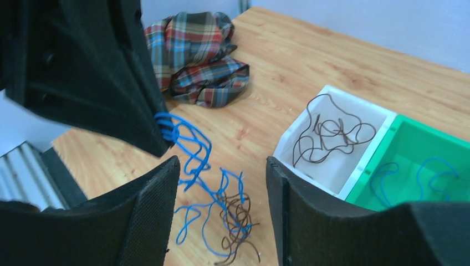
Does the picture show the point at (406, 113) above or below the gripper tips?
above

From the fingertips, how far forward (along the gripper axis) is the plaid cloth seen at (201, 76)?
about 34.0 cm

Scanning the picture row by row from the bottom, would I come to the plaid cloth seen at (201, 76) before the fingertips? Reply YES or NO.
NO

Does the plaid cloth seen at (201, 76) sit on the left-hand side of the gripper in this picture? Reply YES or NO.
YES

